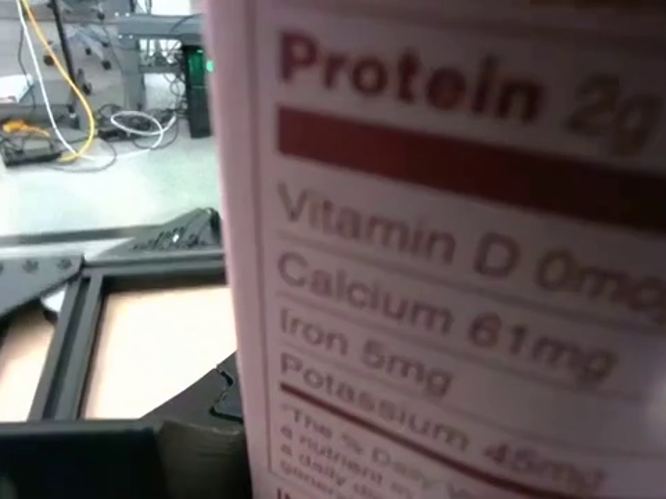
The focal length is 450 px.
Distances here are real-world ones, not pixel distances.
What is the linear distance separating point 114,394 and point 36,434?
10.11 inches

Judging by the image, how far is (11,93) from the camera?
8.242ft

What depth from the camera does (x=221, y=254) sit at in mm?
350

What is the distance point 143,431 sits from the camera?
35mm

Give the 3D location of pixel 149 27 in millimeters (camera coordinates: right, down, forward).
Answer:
(-962, -1165, 2351)

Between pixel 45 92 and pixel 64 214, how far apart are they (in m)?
1.110

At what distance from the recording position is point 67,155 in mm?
2236

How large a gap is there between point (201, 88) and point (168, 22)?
350 mm

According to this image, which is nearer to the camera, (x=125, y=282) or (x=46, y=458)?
(x=46, y=458)

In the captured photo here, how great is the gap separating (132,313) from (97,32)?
11.752 ft

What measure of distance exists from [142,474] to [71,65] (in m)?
3.446

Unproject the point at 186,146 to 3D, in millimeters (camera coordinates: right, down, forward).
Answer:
(-797, -563, 2454)

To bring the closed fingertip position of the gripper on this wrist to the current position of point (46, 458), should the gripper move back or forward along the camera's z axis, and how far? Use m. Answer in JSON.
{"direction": "back", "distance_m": 0.074}

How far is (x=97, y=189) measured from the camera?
80.11 inches

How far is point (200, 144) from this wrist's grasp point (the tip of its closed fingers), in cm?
255.8

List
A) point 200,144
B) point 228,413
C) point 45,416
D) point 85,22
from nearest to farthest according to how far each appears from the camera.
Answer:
1. point 228,413
2. point 45,416
3. point 200,144
4. point 85,22

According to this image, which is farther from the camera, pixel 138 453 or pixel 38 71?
pixel 38 71

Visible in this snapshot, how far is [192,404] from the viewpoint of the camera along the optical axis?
2.55 inches

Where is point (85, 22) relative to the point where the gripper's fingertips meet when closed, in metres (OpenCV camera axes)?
(-1.714, -1.581, 2.976)

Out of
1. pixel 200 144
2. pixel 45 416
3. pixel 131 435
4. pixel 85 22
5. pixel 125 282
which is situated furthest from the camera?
pixel 85 22

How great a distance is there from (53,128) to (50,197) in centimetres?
66.8

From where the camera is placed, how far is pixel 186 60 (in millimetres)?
2404

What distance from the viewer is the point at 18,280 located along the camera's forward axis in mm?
290

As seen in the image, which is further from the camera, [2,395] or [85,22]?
[85,22]

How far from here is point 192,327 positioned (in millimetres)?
306

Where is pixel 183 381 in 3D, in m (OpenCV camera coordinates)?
(-0.091, 0.081, 0.272)

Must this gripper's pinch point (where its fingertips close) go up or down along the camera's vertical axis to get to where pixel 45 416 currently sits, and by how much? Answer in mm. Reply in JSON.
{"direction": "down", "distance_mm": 64}
